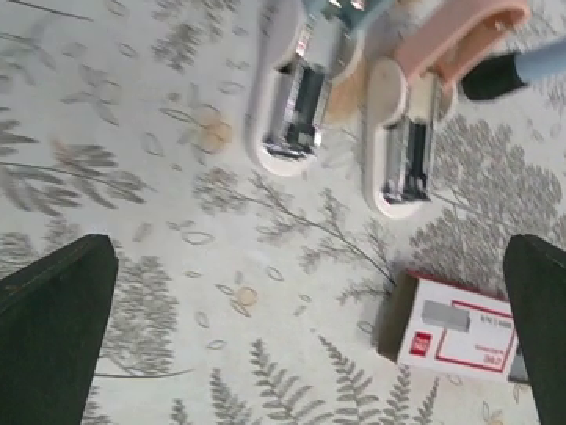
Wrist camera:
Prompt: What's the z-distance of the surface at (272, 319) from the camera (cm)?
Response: 27.6 cm.

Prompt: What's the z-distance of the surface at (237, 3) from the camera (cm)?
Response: 24.9 cm.

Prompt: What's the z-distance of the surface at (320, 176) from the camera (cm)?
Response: 27.5 cm.

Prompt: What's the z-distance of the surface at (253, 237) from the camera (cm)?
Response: 26.7 cm.

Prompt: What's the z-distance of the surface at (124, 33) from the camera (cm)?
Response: 23.4 cm.

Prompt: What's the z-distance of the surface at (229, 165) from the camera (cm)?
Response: 25.8 cm.

